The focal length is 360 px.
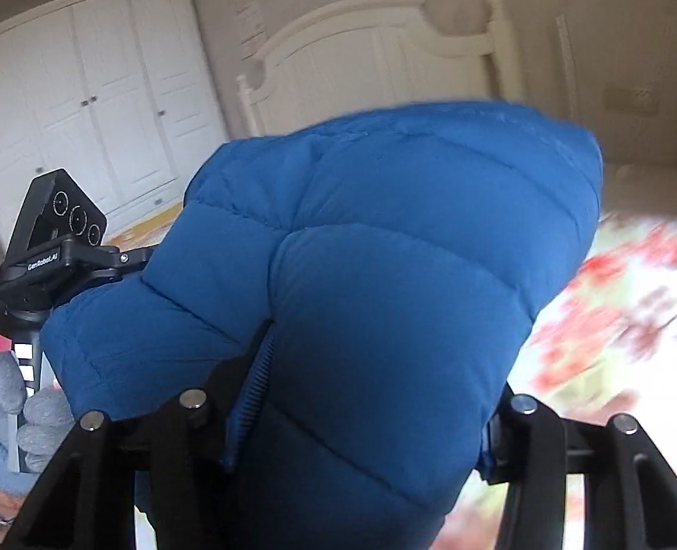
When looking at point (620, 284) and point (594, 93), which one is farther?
point (594, 93)

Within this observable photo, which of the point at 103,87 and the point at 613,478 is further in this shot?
the point at 103,87

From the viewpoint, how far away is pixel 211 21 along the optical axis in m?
1.66

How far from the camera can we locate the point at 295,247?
0.357 ft

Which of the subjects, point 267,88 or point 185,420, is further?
point 267,88

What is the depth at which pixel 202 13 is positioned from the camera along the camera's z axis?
65.87 inches

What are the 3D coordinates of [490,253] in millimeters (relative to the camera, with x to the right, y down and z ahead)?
(38, -5, 84)

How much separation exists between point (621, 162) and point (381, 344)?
3.773 feet

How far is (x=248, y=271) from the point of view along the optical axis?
0.12m

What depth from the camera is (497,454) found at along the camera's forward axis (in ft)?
0.23

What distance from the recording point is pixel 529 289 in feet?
0.28

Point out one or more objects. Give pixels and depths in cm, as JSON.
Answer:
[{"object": "jacket", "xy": [392, 255], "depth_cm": 8.9}, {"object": "white headboard", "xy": [363, 51], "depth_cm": 116.3}, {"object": "white wardrobe", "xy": [88, 103], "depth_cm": 155.4}]

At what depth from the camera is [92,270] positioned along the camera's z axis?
0.19 meters

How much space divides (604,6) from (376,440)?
1161mm

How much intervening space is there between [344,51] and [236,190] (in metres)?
1.36

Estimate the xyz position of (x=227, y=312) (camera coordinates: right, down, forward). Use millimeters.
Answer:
(-38, 13, 119)

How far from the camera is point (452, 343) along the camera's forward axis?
0.08 m

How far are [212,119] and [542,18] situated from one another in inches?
80.00
